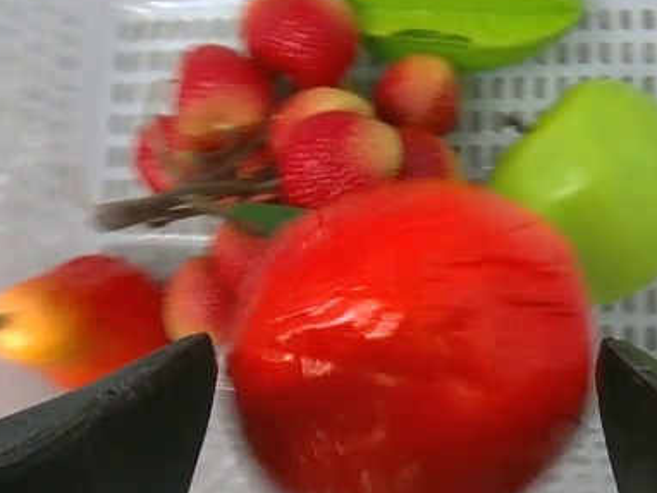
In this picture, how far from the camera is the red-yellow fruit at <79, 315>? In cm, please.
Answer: Approximately 26.4 cm
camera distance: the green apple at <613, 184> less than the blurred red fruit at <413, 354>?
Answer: No
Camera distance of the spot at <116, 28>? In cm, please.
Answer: Approximately 35.2 cm
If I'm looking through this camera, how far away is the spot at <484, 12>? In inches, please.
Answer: Approximately 10.3 in
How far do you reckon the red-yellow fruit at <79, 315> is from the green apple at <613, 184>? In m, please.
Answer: Approximately 0.197 m
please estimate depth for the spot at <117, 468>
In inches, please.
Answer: Approximately 4.3 in
